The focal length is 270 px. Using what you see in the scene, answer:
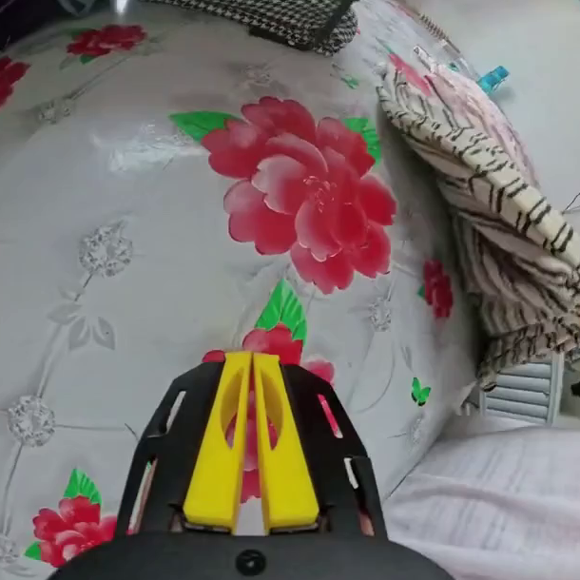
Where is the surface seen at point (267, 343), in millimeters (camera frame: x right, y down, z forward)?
(-15, 35, 175)

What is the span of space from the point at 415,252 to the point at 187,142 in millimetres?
238

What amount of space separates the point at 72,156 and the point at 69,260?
0.242 feet

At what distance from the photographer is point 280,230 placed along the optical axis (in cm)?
19.3

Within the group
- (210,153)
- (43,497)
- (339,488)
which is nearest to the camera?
(339,488)

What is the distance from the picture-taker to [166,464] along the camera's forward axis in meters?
0.06

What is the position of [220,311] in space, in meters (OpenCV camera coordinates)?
(-0.043, 0.012, 0.161)

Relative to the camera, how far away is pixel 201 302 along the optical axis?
15.6cm

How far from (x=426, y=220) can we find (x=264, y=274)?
224 millimetres

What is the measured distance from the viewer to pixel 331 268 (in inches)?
8.33

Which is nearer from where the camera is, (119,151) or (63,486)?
(63,486)

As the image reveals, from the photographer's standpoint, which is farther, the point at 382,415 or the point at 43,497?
the point at 382,415

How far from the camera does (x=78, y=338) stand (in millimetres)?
119

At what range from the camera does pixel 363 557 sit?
36mm

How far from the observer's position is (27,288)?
10.8 cm

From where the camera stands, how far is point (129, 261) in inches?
5.51

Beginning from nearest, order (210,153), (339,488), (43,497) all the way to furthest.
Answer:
(339,488)
(43,497)
(210,153)

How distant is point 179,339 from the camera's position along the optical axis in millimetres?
146

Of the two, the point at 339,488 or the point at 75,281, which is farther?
the point at 75,281

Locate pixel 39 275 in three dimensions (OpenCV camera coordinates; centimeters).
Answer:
(-13.8, -1.8, 11.0)

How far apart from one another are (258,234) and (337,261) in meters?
0.07

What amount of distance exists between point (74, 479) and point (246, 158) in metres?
0.25

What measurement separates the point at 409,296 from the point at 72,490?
1.069 ft
